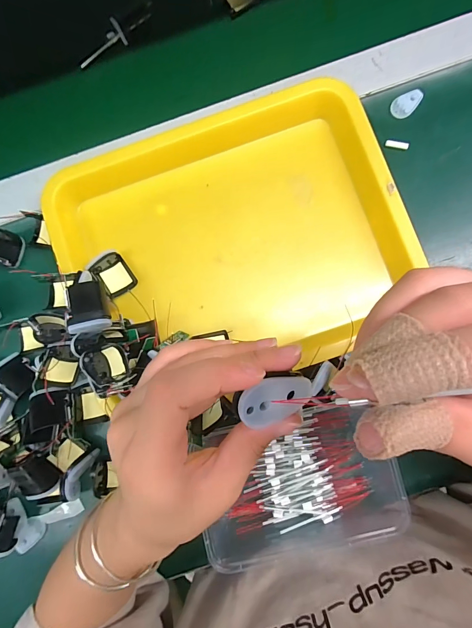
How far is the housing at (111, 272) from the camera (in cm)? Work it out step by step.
Opposite edges: (98, 256), (128, 291)
Physical size ~ 4.7 cm
Apparent size = sqrt((128 - 98)**2 + (291 - 256)**2) = 46 px
Focal length ~ 330 px
Distance from the camera = focal length * physical size / apparent size = 330 * 4.7 / 46 = 33.7 cm
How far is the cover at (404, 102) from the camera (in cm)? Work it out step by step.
Opposite edges: (392, 116), (420, 89)
Physical size ~ 4.1 cm
Apparent size = sqrt((420 - 392)**2 + (116 - 89)**2) = 39 px
Distance from the camera = focal length * physical size / apparent size = 330 * 4.1 / 39 = 34.7 cm
